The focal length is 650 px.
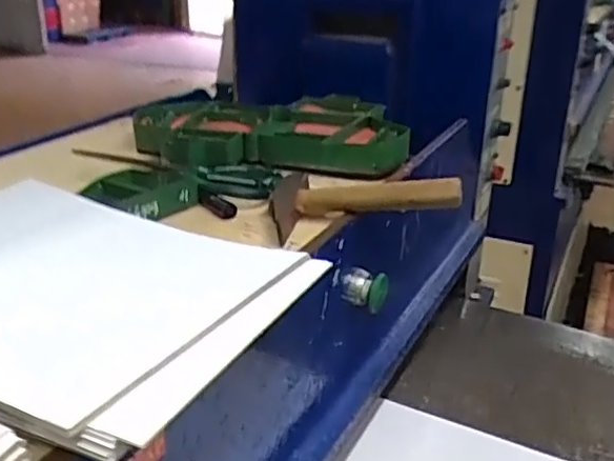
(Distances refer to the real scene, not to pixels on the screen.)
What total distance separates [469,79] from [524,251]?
1.643 feet

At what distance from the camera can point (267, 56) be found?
1174 millimetres

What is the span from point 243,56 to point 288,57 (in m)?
0.135

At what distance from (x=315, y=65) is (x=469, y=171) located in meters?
0.355

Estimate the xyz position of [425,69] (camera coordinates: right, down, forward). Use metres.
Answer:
(0.233, -0.316, 1.288)

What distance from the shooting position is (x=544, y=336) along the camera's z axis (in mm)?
1008

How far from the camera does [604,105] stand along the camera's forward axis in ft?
7.586

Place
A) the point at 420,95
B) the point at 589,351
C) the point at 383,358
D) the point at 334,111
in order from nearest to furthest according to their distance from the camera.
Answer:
the point at 383,358 < the point at 334,111 < the point at 589,351 < the point at 420,95

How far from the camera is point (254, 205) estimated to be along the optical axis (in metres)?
0.596

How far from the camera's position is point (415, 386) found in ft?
2.822

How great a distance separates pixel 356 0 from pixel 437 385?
527 mm

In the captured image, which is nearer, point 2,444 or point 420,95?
point 2,444

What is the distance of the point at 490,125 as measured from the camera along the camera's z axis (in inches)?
40.18

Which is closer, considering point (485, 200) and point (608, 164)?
point (485, 200)

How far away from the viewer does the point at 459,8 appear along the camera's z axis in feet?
3.441

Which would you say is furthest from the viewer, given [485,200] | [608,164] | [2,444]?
[608,164]

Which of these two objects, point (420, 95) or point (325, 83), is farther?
point (420, 95)

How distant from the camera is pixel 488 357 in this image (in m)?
0.948

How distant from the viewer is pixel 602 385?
906mm

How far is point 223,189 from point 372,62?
2.135 feet

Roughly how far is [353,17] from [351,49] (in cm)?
14.5

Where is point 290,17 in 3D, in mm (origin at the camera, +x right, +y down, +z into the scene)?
(-25, -319, 974)

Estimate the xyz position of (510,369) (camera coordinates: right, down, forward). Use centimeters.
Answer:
(28.8, 19.7, 92.8)
